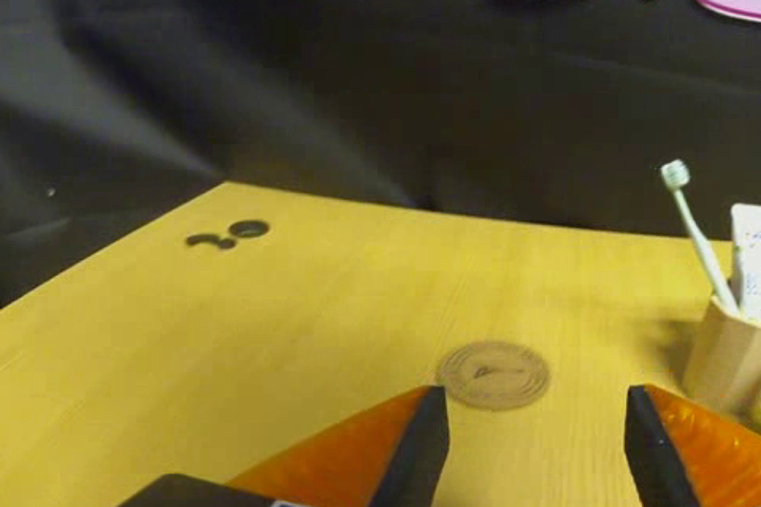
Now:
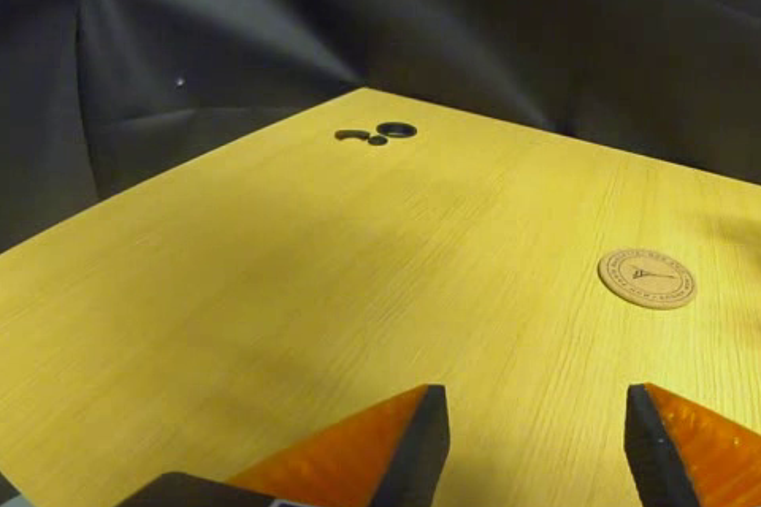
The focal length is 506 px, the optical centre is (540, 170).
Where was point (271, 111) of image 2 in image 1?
[138, 214]
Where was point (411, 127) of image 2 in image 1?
[264, 224]
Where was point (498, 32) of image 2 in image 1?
[333, 110]
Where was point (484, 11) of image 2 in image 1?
[315, 90]
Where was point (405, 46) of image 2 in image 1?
[253, 135]
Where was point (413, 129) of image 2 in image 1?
[265, 226]
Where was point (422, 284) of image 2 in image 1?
[242, 408]
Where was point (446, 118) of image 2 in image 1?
[299, 206]
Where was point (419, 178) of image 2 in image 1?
[257, 282]
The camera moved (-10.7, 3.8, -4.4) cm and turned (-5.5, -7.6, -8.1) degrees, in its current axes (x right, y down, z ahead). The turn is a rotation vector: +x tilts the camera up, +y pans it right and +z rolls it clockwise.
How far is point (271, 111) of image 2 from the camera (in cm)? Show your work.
In image 1: (138, 214)
Lens distortion: too large to triangulate
Depth ≈ 72.6 cm
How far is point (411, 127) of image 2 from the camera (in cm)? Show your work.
In image 1: (264, 224)
Lens distortion: too large to triangulate
Depth ≈ 65.6 cm
